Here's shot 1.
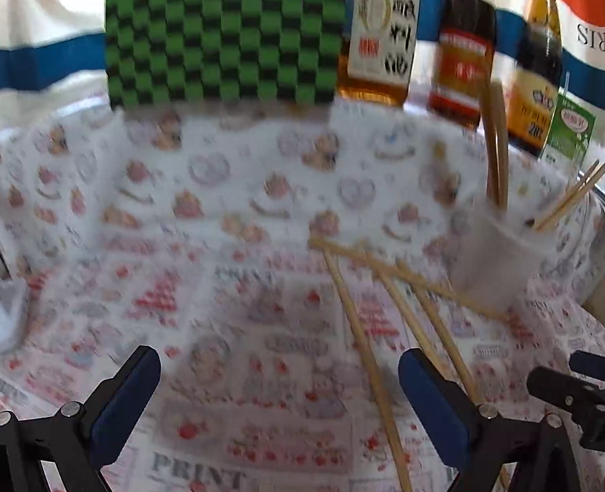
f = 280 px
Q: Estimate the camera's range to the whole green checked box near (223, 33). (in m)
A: 0.145 m
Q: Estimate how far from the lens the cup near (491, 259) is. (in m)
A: 0.212 m
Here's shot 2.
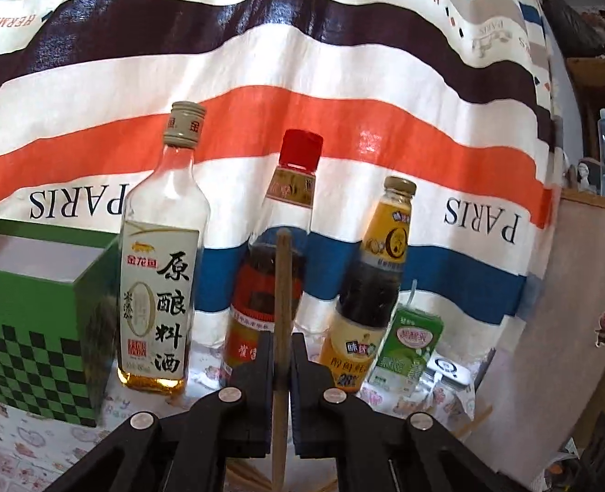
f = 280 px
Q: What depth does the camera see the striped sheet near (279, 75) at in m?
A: 0.218 m
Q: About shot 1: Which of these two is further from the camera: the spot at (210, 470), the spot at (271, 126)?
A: the spot at (271, 126)
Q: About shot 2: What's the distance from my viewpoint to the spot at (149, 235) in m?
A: 0.182 m
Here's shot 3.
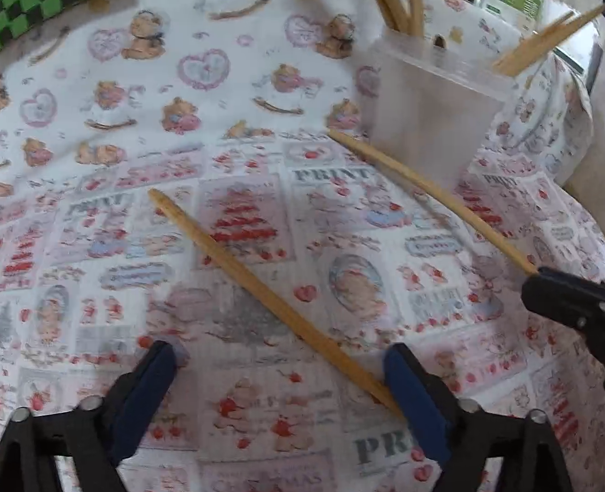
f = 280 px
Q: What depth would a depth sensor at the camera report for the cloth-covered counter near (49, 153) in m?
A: 0.154 m
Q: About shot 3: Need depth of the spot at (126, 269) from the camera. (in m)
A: 0.134 m
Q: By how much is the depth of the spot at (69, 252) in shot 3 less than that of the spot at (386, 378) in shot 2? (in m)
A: 0.187 m
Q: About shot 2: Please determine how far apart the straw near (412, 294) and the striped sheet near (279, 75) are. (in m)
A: 0.288 m
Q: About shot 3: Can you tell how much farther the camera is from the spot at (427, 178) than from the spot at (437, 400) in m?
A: 0.110 m
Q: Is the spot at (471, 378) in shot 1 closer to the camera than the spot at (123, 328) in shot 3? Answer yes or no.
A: no
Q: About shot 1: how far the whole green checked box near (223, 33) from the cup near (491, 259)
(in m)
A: 0.273 m
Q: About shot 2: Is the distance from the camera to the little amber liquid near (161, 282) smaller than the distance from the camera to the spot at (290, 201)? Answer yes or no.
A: yes
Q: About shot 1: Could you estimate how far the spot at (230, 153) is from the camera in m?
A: 0.221 m
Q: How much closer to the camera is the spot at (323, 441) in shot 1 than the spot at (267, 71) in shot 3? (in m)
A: 0.041 m
